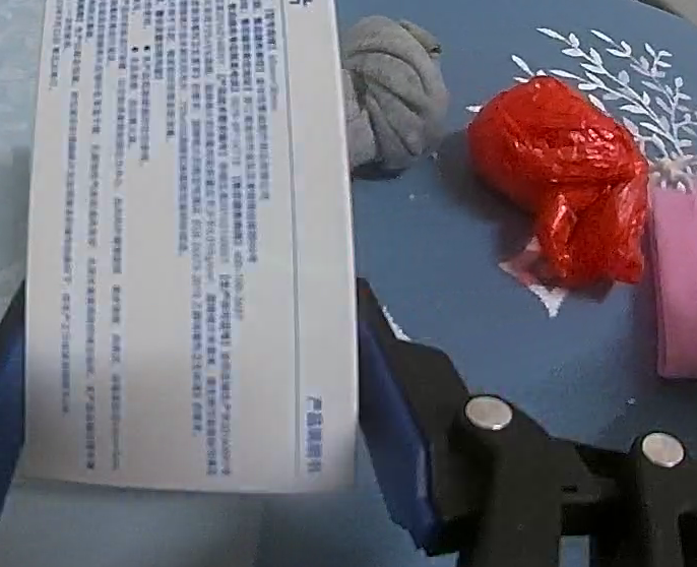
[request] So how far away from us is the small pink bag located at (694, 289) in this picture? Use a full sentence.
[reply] The z-distance from the camera to the small pink bag located at (694, 289) is 7.1 in.
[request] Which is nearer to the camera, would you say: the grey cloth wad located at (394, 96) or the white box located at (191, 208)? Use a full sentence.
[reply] Of the grey cloth wad located at (394, 96) and the white box located at (191, 208), the camera is closer to the white box.
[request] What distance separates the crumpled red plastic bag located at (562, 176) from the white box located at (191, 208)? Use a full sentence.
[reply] The direct distance between the crumpled red plastic bag located at (562, 176) and the white box located at (191, 208) works out to 5.0 in.
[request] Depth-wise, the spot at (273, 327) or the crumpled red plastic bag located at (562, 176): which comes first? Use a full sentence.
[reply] Checking the spot at (273, 327) against the crumpled red plastic bag located at (562, 176), the one with less depth is the spot at (273, 327).
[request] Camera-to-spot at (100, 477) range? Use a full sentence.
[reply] The spot at (100, 477) appears at a camera distance of 3.6 in.
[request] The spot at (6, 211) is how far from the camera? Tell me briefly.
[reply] The depth of the spot at (6, 211) is 6.5 in.
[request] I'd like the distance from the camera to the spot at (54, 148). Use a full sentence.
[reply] The distance from the camera to the spot at (54, 148) is 3.7 in.
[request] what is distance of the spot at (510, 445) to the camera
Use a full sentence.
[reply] The spot at (510, 445) appears at a camera distance of 3.1 in.
